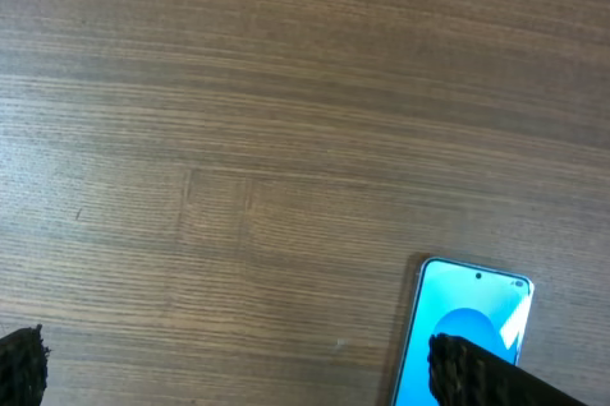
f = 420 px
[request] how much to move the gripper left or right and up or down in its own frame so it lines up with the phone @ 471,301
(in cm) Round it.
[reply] Go 14 centimeters right and 9 centimeters down.
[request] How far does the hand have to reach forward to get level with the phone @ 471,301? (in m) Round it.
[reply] Around 0.13 meters forward.
